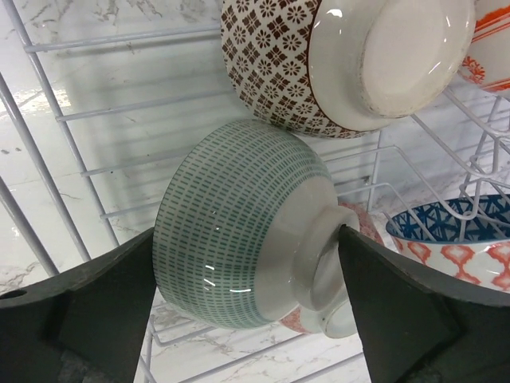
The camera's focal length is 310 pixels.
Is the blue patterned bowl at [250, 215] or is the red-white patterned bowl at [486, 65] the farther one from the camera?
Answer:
red-white patterned bowl
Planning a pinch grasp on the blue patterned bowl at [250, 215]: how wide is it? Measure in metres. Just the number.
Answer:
0.077
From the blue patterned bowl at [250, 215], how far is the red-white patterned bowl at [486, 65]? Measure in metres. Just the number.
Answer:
0.133
